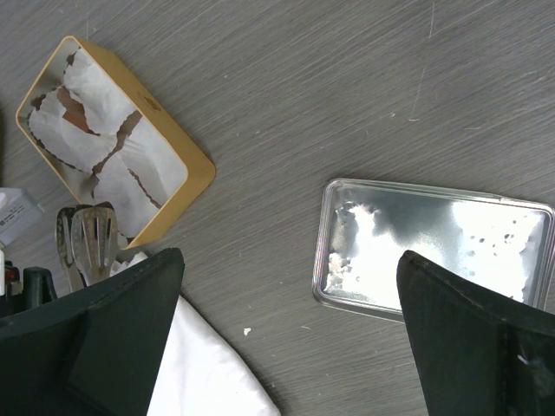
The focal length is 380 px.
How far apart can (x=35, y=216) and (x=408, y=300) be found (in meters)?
0.282

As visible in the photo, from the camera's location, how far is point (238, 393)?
380 mm

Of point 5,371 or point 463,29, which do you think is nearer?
point 5,371

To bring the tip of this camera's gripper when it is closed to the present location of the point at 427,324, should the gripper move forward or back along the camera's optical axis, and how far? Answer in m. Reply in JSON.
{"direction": "back", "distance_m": 0.035}

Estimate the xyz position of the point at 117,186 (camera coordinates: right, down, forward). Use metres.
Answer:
(-0.170, -0.023, 0.408)

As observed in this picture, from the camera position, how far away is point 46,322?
3.05 inches

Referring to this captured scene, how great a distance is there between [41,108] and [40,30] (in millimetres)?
101

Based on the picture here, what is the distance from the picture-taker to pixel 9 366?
62 mm

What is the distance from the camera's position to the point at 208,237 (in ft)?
1.303

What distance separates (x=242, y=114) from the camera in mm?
369

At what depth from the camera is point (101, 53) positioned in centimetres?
38.3

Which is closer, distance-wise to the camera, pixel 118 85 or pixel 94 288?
pixel 94 288

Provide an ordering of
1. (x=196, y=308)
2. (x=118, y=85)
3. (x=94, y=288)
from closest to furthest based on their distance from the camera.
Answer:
1. (x=94, y=288)
2. (x=118, y=85)
3. (x=196, y=308)

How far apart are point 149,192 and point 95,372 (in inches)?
12.71

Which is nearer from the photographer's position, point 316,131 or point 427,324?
point 427,324

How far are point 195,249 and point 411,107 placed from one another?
25.6cm

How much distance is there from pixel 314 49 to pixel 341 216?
15.3 centimetres

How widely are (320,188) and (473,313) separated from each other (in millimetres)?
272

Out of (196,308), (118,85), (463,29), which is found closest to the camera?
(463,29)

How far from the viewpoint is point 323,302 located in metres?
0.362

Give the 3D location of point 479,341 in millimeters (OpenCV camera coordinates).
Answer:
(45, 30, 81)

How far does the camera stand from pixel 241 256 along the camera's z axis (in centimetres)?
38.7

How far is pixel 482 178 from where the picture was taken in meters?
0.305

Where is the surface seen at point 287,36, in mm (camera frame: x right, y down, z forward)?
(10, -158, 346)

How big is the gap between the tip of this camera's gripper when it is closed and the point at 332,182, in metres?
0.206

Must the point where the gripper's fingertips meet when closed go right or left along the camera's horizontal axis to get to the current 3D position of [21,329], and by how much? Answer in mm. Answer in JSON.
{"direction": "left", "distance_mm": 52}

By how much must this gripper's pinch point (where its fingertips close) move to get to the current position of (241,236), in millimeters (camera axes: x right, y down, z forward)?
(-40, 9, 235)
